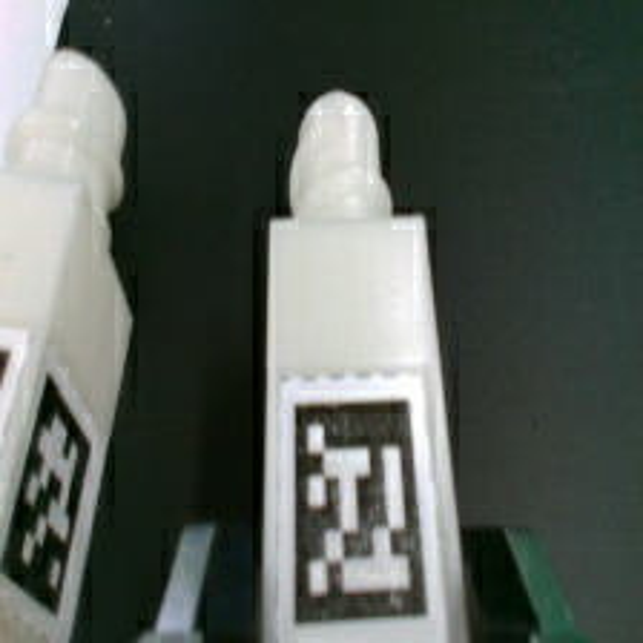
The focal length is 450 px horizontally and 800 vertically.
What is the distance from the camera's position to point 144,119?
0.441 ft

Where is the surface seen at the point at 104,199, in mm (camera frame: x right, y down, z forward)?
(-51, -15, 104)

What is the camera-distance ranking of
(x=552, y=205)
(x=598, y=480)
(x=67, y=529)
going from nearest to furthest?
1. (x=67, y=529)
2. (x=598, y=480)
3. (x=552, y=205)

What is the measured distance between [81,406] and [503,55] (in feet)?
0.449

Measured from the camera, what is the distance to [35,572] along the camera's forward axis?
77mm

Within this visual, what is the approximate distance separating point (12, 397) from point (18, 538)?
0.041 feet

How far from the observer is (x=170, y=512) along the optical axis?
9.9 cm

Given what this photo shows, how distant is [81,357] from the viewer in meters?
0.089

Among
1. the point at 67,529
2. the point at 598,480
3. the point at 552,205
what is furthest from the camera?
the point at 552,205

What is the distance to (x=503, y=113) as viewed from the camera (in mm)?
143

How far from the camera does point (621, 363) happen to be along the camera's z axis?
117 mm

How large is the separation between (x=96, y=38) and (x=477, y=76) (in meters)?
0.122

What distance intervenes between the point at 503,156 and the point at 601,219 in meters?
0.029

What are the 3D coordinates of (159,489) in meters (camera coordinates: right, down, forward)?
(-0.037, 0.022, 0.101)

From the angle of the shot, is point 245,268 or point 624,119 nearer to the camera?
point 245,268

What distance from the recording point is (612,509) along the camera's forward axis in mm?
105

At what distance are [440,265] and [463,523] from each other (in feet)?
0.132

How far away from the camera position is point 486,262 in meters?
0.125

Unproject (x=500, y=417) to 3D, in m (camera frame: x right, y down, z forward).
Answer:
(0.042, 0.014, 0.110)

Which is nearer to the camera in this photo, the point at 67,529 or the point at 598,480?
the point at 67,529

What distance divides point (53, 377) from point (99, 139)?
1.50 inches

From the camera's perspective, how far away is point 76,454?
88 mm

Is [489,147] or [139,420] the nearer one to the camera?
[139,420]
